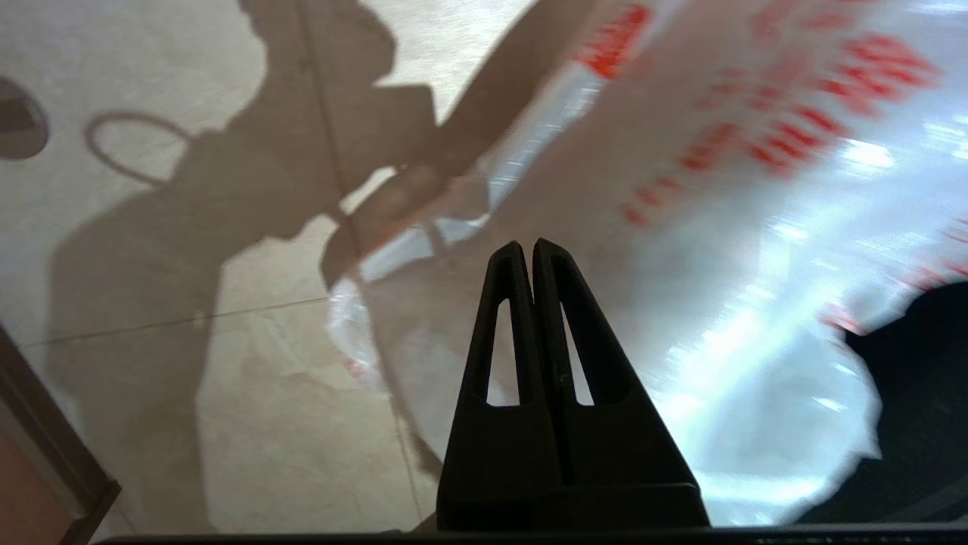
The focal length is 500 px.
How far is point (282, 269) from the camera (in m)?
0.429
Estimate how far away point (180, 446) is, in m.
0.500
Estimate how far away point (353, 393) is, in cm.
50.0
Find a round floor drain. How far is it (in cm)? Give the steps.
Location: (32, 142)
Opposite edges: (24, 91), (24, 158)
Apparent span = 158 - 91 = 67 px
Real span ≈ 4.7 cm
Depth = focal length × real span / apparent span = 500 × 4.7 / 67 = 35.1 cm
